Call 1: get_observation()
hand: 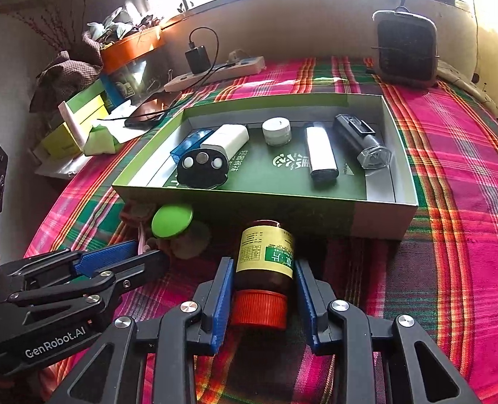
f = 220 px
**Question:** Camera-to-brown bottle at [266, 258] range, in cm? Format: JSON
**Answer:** {"estimate_cm": 10.5}

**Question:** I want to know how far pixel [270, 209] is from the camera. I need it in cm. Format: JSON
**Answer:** {"estimate_cm": 13.3}

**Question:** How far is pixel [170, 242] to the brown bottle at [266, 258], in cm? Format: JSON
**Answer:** {"estimate_cm": 8.3}

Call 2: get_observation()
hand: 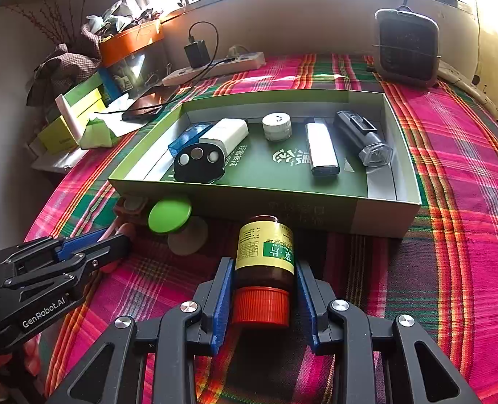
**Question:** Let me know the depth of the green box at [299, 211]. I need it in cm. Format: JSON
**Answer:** {"estimate_cm": 12.7}

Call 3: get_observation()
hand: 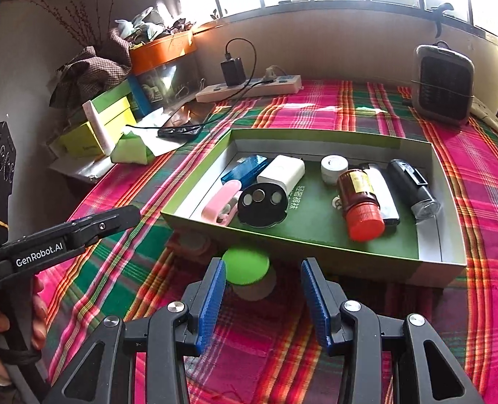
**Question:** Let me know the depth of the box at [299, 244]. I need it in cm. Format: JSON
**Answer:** {"estimate_cm": 13.3}

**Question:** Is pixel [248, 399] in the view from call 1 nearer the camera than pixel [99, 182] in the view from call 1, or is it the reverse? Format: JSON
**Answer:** {"estimate": "pixel [248, 399] in the view from call 1"}

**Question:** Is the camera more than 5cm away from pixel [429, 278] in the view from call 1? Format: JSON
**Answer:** {"estimate": true}

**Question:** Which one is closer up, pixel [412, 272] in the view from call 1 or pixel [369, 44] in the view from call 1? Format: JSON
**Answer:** {"estimate": "pixel [412, 272] in the view from call 1"}

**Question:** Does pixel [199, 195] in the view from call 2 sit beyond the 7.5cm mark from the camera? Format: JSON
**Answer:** {"estimate": true}

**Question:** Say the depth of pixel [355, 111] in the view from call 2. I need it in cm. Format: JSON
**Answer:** {"estimate_cm": 19.7}

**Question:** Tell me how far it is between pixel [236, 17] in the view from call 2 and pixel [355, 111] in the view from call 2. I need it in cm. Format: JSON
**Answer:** {"estimate_cm": 50.3}

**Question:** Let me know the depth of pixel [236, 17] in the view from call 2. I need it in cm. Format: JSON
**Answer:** {"estimate_cm": 44.9}

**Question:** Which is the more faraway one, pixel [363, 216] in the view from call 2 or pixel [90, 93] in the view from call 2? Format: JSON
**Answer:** {"estimate": "pixel [90, 93] in the view from call 2"}

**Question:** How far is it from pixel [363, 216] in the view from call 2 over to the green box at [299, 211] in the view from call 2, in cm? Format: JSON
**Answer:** {"estimate_cm": 3.7}

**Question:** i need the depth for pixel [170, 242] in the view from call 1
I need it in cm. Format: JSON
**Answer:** {"estimate_cm": 15.6}

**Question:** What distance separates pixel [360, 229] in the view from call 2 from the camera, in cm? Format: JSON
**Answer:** {"estimate_cm": 12.2}

